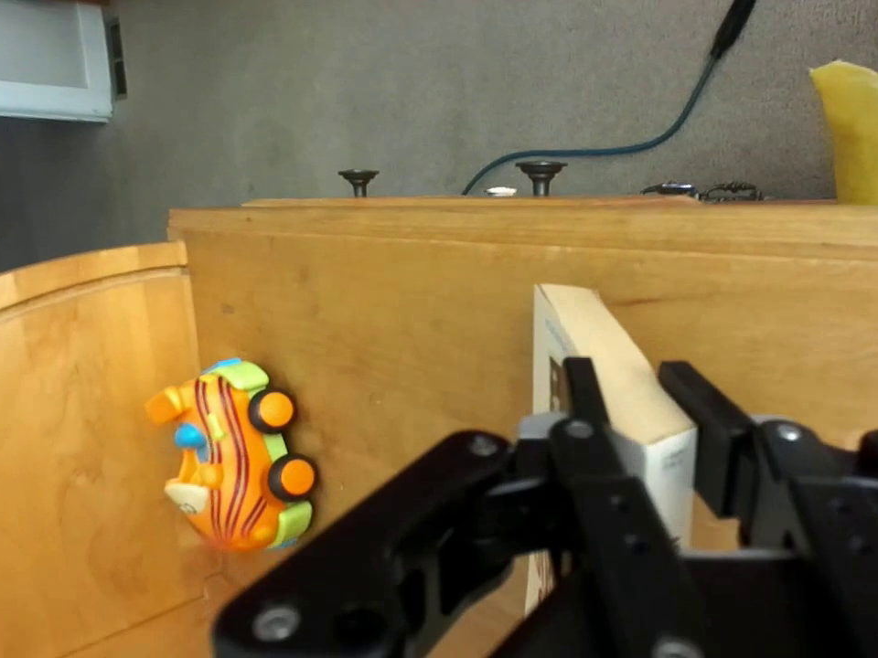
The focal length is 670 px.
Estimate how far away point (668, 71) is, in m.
1.01
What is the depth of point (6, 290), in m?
0.42
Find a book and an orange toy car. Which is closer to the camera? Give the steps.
Book: pixel (597, 323), depth ≈ 21.0 cm
Orange toy car: pixel (235, 448), depth ≈ 40.3 cm
Comparison: 21.0 < 40.3
Answer: book
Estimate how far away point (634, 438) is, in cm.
14.2
